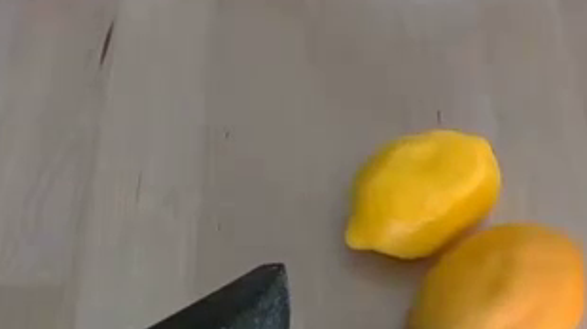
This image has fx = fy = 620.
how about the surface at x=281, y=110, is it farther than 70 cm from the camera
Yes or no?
No.

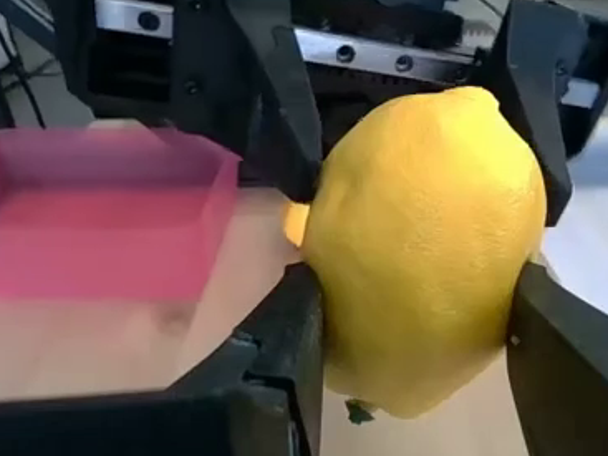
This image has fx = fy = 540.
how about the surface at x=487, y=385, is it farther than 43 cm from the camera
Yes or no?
No.

